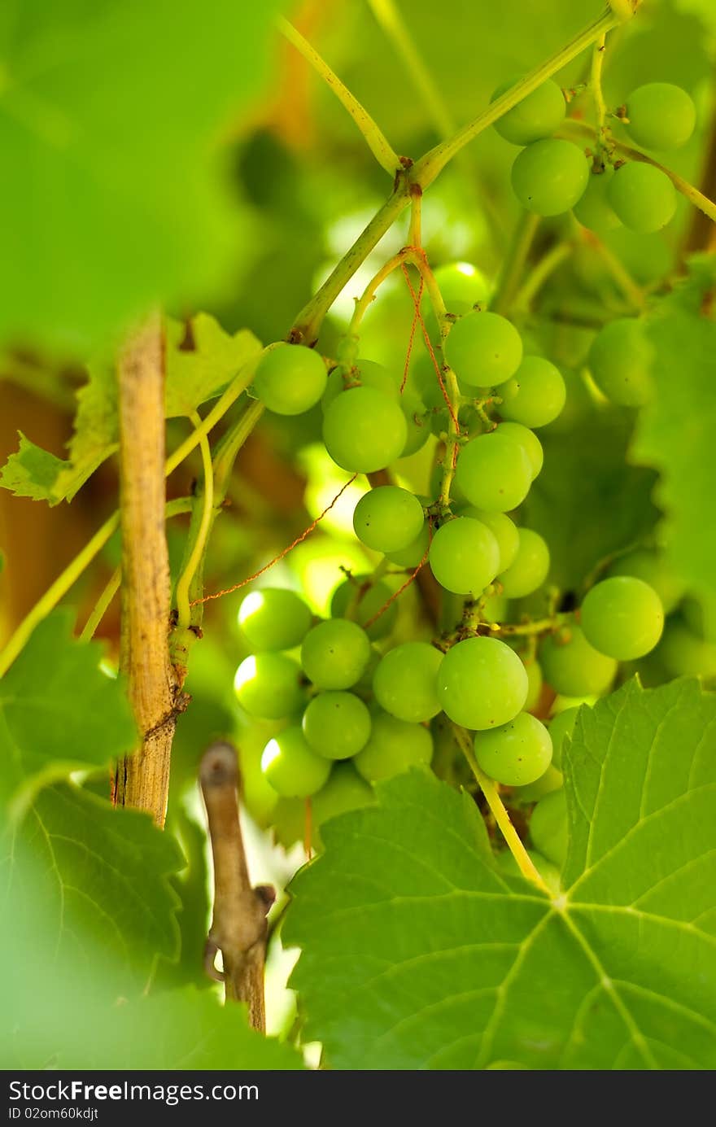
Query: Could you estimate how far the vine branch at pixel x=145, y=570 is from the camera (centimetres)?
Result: 23.4 cm.
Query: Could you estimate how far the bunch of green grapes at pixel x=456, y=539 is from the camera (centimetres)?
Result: 26.1 cm.
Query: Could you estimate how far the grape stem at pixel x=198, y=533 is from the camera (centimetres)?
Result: 25.8 cm.
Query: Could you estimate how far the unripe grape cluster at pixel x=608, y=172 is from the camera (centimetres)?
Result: 27.8 cm.
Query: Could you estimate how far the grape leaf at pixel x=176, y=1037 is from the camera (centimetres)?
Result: 24.8 cm.
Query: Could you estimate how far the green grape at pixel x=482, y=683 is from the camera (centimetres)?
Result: 25.9 cm.
